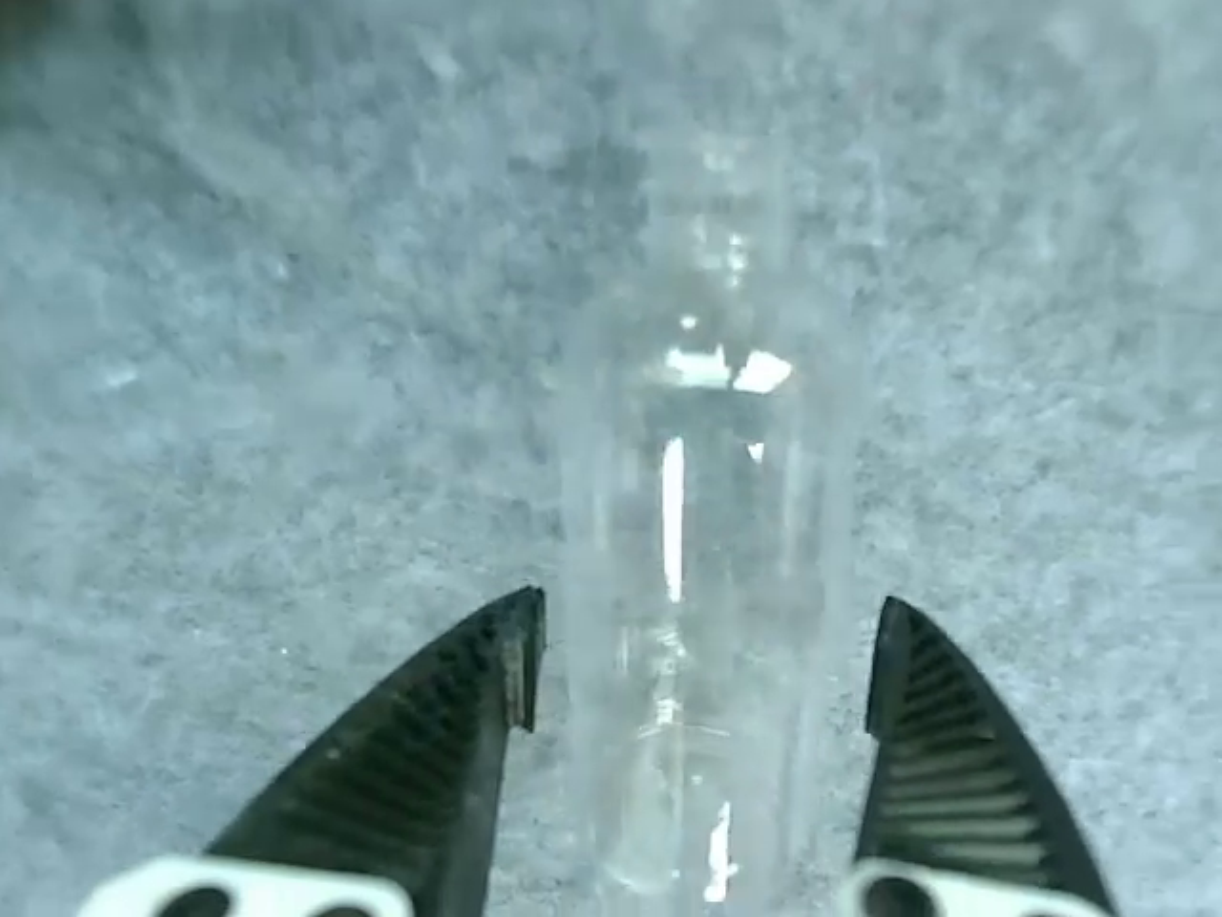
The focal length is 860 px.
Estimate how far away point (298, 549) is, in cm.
15.4
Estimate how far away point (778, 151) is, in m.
0.123
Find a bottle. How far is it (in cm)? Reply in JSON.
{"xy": [711, 377], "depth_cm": 13.8}
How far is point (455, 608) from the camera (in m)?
0.159
